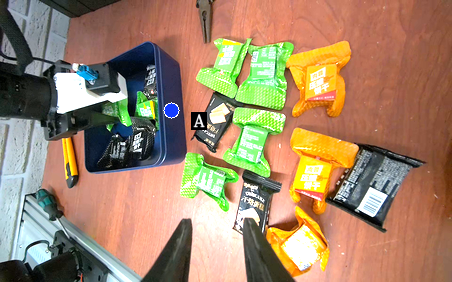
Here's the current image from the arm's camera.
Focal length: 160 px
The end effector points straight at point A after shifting 7.9 cm left and 1.5 cm up.
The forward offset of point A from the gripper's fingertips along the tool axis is 17.9 cm.
